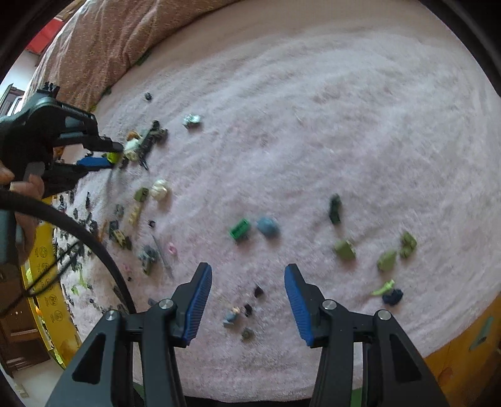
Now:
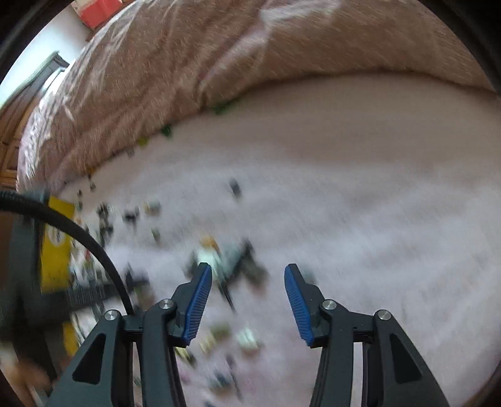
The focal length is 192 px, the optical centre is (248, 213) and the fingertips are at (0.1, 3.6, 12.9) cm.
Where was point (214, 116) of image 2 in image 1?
[137, 67]
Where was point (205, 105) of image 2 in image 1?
[130, 63]
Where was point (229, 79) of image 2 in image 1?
[140, 39]
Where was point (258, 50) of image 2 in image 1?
[153, 15]
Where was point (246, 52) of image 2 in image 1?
[147, 19]
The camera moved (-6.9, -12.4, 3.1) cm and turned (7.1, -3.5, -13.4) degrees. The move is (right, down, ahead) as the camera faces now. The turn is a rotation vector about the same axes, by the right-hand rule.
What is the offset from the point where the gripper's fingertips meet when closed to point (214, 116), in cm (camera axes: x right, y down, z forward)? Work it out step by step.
Match in image 1: (137, 67)
Lens distortion: too large to triangulate
Estimated depth ~ 20.9 cm
Right of the camera ~ -4.1 cm
Down from the camera ~ -11.7 cm
From the fingertips = (right, down, depth) - fingertips = (-4.1, -11.7, 20.9) - (0.1, 3.6, 12.9) = (-4.2, -15.3, 8.0) cm
Between the fingers? no
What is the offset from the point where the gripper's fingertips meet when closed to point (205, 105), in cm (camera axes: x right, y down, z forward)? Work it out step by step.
Match in image 1: (130, 63)
Lens distortion: too large to triangulate
Estimated depth ~ 20.1 cm
Right of the camera ~ -5.2 cm
Down from the camera ~ -13.1 cm
From the fingertips = (right, down, depth) - fingertips = (-5.2, -13.1, 20.1) - (0.1, 3.6, 12.9) = (-5.3, -16.7, 7.2) cm
Between the fingers? no
